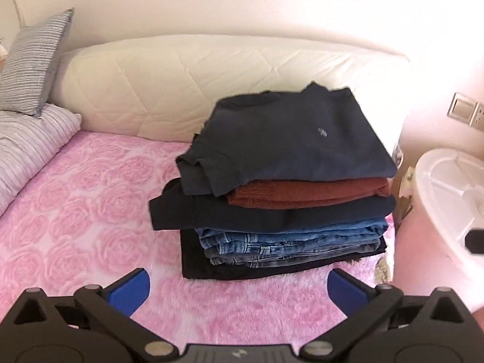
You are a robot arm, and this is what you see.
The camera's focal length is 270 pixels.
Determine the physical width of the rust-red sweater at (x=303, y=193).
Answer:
Approximately 3.3 cm.
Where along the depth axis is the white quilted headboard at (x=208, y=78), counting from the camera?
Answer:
About 62.9 cm from the camera.
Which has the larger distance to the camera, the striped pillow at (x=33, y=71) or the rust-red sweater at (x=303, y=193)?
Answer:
It's the striped pillow.
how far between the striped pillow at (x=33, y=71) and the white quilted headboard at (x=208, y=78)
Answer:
Approximately 64.6 cm.
